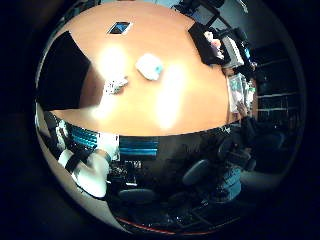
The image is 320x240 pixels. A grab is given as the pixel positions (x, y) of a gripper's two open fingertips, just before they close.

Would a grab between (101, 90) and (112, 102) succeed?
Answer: No

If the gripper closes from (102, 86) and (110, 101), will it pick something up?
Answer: No

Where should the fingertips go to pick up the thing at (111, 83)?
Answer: [[113, 80], [120, 92]]

